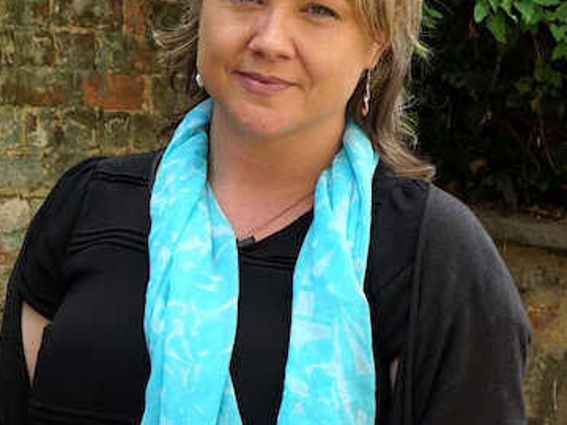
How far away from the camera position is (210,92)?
170 cm

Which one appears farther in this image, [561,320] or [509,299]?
[561,320]

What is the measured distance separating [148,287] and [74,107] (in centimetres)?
237

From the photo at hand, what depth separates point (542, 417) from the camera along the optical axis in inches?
165

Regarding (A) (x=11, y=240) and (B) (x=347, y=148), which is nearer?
(B) (x=347, y=148)

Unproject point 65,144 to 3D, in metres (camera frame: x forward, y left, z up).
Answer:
(3.94, 0.63, 0.20)

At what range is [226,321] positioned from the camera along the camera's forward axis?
1624 mm

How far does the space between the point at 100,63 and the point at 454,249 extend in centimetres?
256

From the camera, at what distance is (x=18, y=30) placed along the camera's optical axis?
12.4 feet

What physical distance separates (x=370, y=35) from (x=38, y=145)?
2.33 meters

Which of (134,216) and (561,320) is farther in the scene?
(561,320)

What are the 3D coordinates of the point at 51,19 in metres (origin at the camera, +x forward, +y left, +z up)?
(3.87, 0.66, 0.55)

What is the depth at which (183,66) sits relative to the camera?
1.93 meters

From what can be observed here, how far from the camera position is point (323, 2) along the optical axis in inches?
64.6

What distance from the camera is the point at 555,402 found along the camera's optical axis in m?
4.15

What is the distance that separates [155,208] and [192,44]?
0.28m

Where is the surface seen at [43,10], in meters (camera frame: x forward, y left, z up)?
(3.85, 0.68, 0.58)

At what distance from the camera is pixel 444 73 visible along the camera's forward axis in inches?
176

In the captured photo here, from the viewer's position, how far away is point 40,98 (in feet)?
12.7

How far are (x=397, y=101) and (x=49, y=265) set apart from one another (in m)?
0.50

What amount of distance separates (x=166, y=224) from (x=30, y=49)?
224 centimetres
